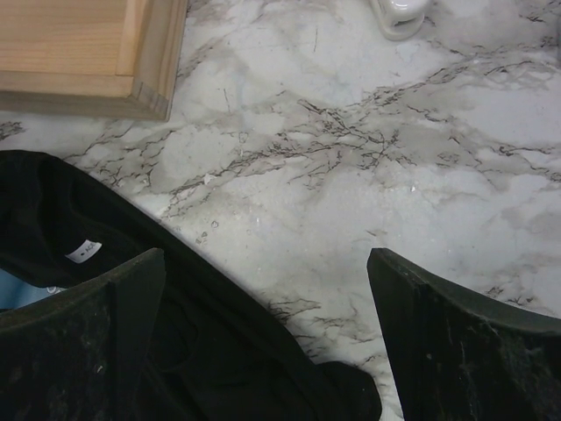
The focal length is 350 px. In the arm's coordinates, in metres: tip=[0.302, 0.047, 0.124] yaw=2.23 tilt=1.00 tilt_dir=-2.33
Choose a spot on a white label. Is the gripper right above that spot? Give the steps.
White label: at (88, 249)
Going straight down, the gripper lands at: (303, 251)
Offset right in the image ≈ -0.169 m
Offset up in the image ≈ 0.003 m
Image right, in the arm's axes = (cos(yaw), sin(yaw)) = (cos(2.23), sin(2.23)) = (-0.612, 0.790)
Image up, in the arm's axes = (-sin(yaw), cos(yaw)) = (-0.790, -0.612)
Move = offset right × image right + offset up × image up = -0.169 × (-0.612, 0.790) + 0.003 × (-0.790, -0.612) = (0.101, -0.135) m
Target = tip + move = (0.302, 0.047) + (0.101, -0.135) = (0.403, -0.088) m
Distance to move = √(0.101² + (-0.135)²) = 0.169 m
Lined up (within 0.02 m)? 0.169 ≥ 0.02, so no
